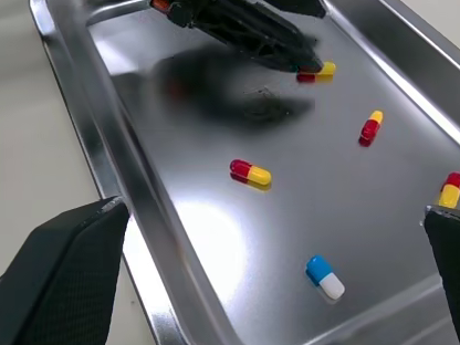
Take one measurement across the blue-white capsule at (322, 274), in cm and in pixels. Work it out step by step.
Real size ≈ 1.9 cm
Opposite edges: (309, 261), (342, 294)
Size in the image = √((342 − 309)² + (294 − 261)²) = 47 px
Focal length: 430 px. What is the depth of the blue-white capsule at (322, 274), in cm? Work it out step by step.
Distance from the camera = focal length × real size / size in the image = 430 × 1.9 / 47 = 17.4 cm
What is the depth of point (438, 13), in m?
0.304
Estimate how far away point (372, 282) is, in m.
0.189
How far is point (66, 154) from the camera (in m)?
0.226
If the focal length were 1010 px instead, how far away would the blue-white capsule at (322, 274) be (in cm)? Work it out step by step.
Distance from the camera = focal length × real size / size in the image = 1010 × 1.9 / 47 = 40.8 cm
